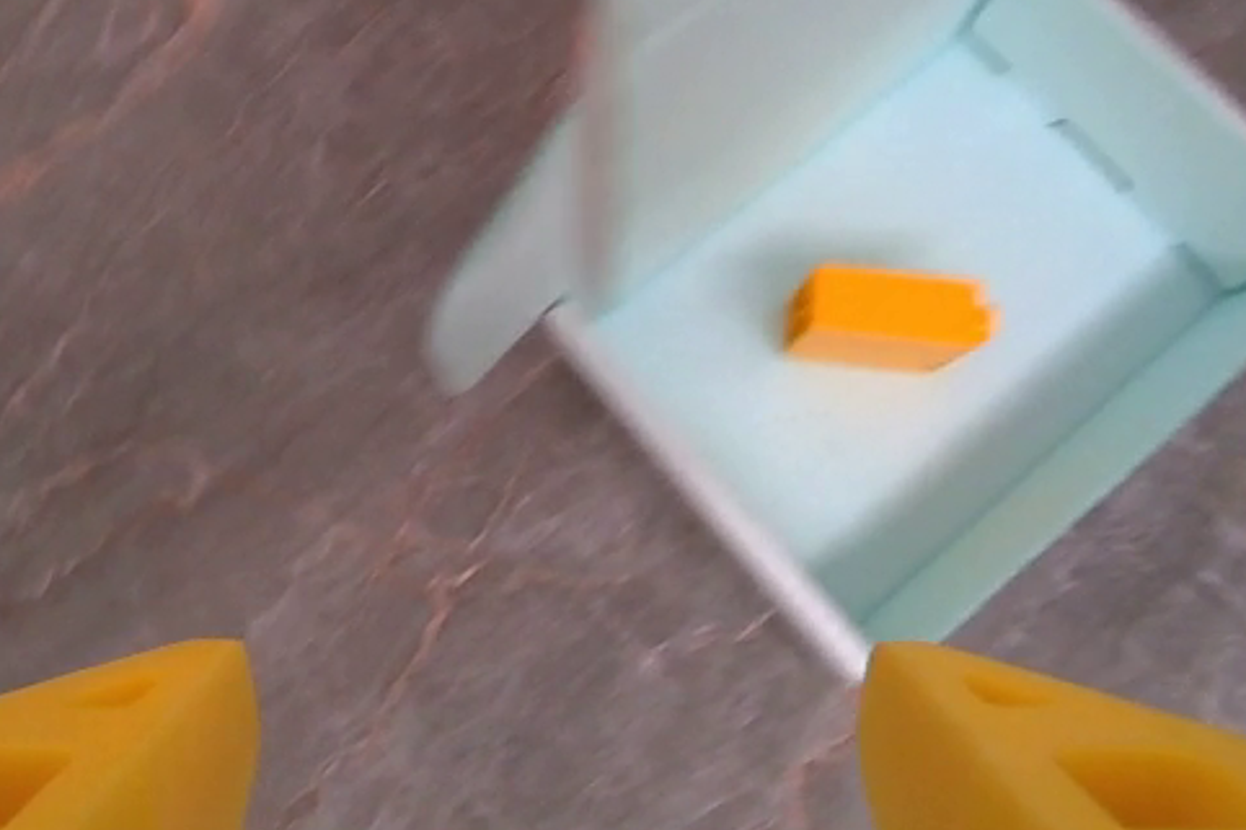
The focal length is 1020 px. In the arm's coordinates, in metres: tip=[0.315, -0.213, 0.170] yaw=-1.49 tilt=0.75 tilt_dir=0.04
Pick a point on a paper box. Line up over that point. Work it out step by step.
Paper box: pixel (1105, 187)
Spot straight below the gripper: (543, 647)
Error right in the image ~ 0.153 m
Error up in the image ~ 0.117 m
Image right, in the arm's axes = (cos(yaw), sin(yaw)) = (cos(-1.49), sin(-1.49)) = (0.081, -0.997)
Image up, in the arm's axes = (-sin(yaw), cos(yaw)) = (0.997, 0.081)
Move = error right * image right + error up * image up = 0.153 * (0.081, -0.997) + 0.117 * (0.997, 0.081) = (0.129, -0.143) m
Goal = tip + move = (0.315, -0.213) + (0.129, -0.143) = (0.444, -0.356) m
Length of the move = sqrt(0.129**2 + (-0.143)**2) = 0.193 m
Already lined up (within 0.02 m)? 0.193 >= 0.02, so no
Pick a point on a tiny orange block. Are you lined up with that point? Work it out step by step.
Tiny orange block: pixel (898, 321)
Spot straight below the gripper: (543, 647)
Error right in the image ~ 0.081 m
Error up in the image ~ 0.071 m
Image right, in the arm's axes = (cos(yaw), sin(yaw)) = (cos(-1.49), sin(-1.49)) = (0.081, -0.997)
Image up, in the arm's axes = (-sin(yaw), cos(yaw)) = (0.997, 0.081)
Move = error right * image right + error up * image up = 0.081 * (0.081, -0.997) + 0.071 * (0.997, 0.081) = (0.077, -0.075) m
Goal = tip + move = (0.315, -0.213) + (0.077, -0.075) = (0.392, -0.288) m
Length of the move = sqrt(0.077**2 + (-0.075)**2) = 0.107 m
Lined up (within 0.02 m)? 0.107 >= 0.02, so no
